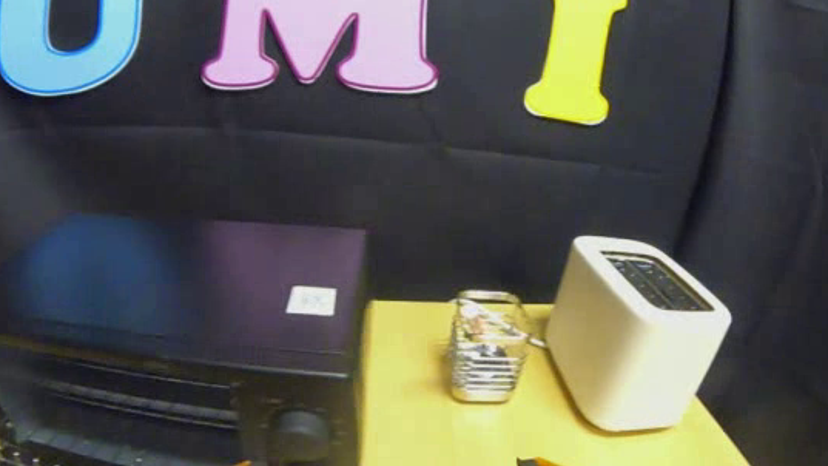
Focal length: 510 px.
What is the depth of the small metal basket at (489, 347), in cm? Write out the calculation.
Real span ≈ 8.2 cm
Edges: (449, 343), (527, 354)
Span in pixels = √((527 - 449)² + (354 - 343)²) = 79 px
Depth = focal length · real span / span in pixels = 510 · 8.2 / 79 = 52.9 cm
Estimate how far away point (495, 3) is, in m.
0.682
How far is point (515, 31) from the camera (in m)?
0.705
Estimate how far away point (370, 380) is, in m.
0.537
